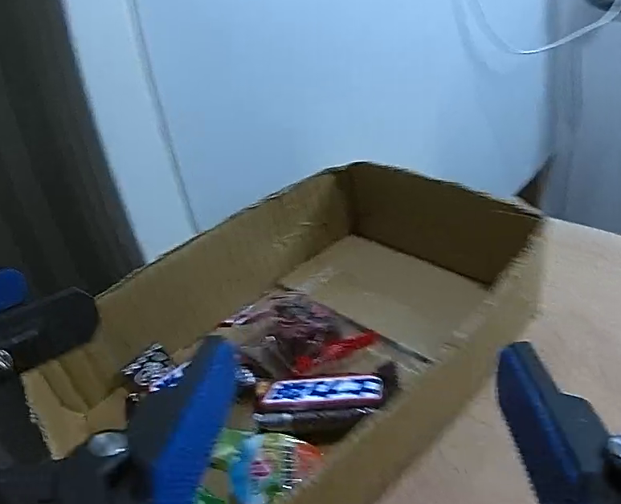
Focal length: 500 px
Q1. Tell me the distance from the viewpoint to point x=244, y=394. In m, please. Use a full sentence.
A1. Judging by eye, point x=244, y=394 is 0.255 m from the camera.

Q2. What's the range from the camera to point x=77, y=220 in m? Use a full sentence.
A2. Measured from the camera, point x=77, y=220 is 0.366 m away.

Q3. how much behind point x=114, y=451 is point x=120, y=52
In m, please. Use a full sentence.
A3. With point x=114, y=451 set to zero depth, point x=120, y=52 sits at 0.154 m.

Q4. how far is it point x=244, y=394 to point x=77, y=220
In m, please. Use a full sentence.
A4. The straight-line distance between point x=244, y=394 and point x=77, y=220 is 0.211 m.

Q5. how about point x=532, y=430, is it farther than 0.14 m from the camera
A5. No

Q6. What is the direct line distance between point x=114, y=451 and point x=346, y=126 in m? Use a full sentence.
A6. The straight-line distance between point x=114, y=451 and point x=346, y=126 is 0.336 m.

Q7. What is the depth value of point x=346, y=126 in m? Use a full sentence.
A7. The photo places point x=346, y=126 at a depth of 0.378 m.

Q8. Camera-to-point x=502, y=247 range in m? Use a full sentence.
A8. Judging by eye, point x=502, y=247 is 0.279 m from the camera.

